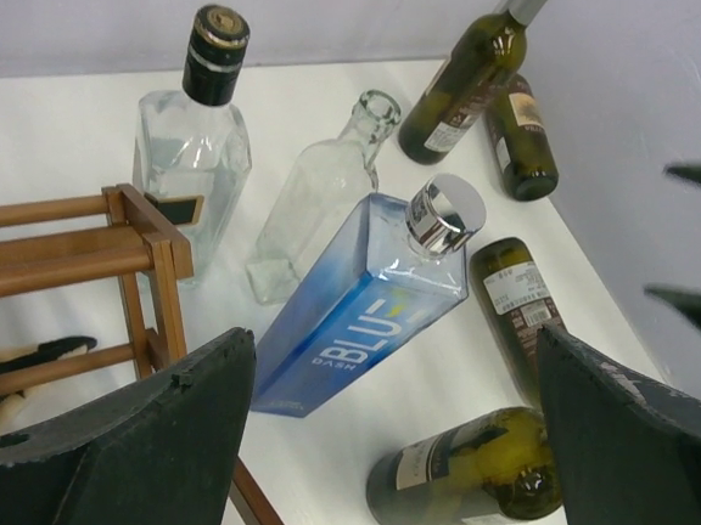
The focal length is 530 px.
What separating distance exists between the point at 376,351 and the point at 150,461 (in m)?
0.25

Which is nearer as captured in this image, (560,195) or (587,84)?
(587,84)

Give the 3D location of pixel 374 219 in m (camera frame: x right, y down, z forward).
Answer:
(0.013, -0.022, 0.274)

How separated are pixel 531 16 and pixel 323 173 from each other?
1.827 feet

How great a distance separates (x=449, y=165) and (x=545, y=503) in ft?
1.65

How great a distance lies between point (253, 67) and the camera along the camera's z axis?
67.8 cm

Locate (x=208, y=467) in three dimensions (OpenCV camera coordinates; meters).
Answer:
(-0.030, 0.044, 0.114)

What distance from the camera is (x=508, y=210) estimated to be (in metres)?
0.74

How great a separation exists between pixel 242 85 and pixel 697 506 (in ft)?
2.17

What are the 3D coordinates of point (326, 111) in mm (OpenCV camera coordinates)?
(-29, -196, 691)

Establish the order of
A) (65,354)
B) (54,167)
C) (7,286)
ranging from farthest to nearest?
(54,167) > (65,354) > (7,286)

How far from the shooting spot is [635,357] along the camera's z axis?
2.300 ft

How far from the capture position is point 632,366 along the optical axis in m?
0.69

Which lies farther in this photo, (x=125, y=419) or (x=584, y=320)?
(x=584, y=320)

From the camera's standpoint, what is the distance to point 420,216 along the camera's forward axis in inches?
9.82

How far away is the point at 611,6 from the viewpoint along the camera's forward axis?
0.70m

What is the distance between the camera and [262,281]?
1.726 feet

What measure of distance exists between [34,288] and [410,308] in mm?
176

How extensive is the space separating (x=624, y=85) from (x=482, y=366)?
460 mm

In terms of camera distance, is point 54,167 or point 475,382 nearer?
point 54,167

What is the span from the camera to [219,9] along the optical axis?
28.8 cm

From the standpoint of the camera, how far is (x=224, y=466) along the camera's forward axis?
4.89 inches

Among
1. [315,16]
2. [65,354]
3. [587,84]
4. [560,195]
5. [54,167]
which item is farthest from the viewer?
[560,195]
